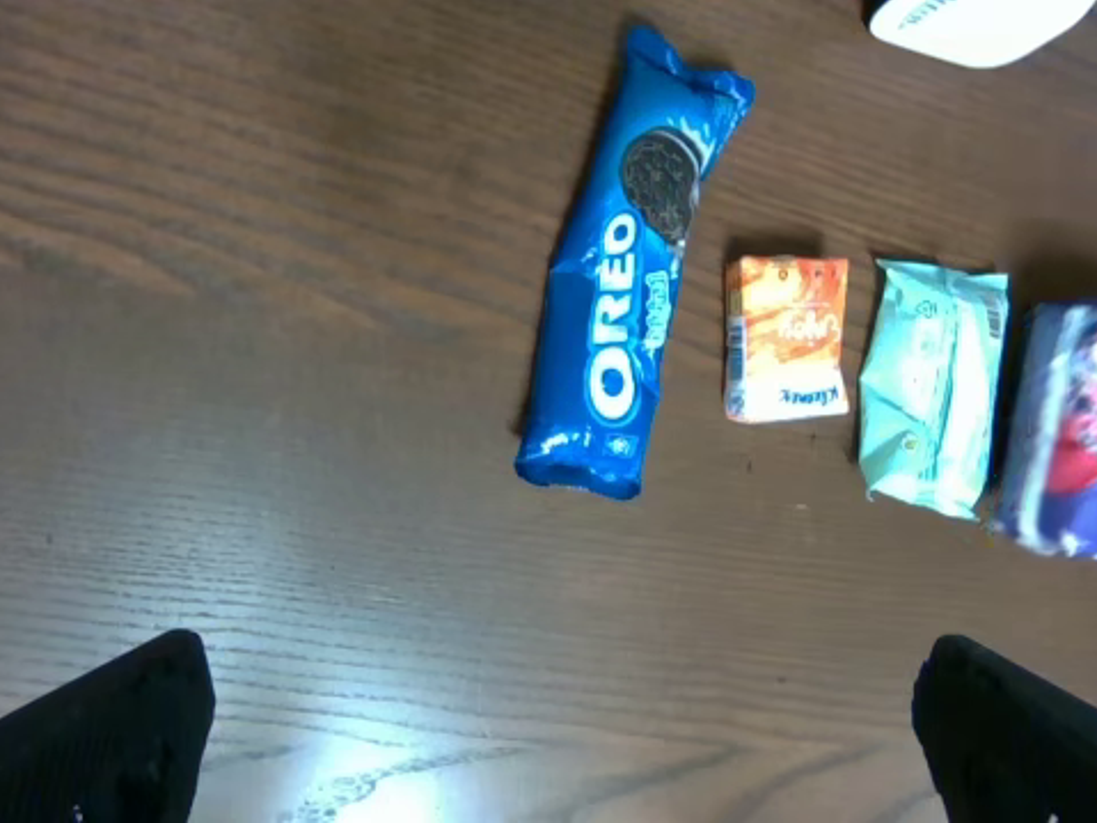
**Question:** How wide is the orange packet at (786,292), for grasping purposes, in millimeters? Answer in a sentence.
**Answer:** The span of the orange packet at (786,292) from edge to edge is 51 millimeters.

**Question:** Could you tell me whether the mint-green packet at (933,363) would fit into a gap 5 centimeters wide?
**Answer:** Nope

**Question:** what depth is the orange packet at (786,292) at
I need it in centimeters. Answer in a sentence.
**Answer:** In this image, the depth of the orange packet at (786,292) is roughly 33.1 centimeters.

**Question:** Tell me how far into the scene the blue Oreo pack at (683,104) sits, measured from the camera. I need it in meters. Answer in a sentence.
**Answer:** The distance between the lens and the blue Oreo pack at (683,104) is 0.310 meters.

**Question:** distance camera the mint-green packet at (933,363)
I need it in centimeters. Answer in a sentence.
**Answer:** In camera coordinates, the mint-green packet at (933,363) has a depth of 35.8 centimeters.

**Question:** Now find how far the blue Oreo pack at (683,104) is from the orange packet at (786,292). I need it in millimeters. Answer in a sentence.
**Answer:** distance from the orange packet at (786,292) to the blue Oreo pack at (683,104) is roughly 92 millimeters

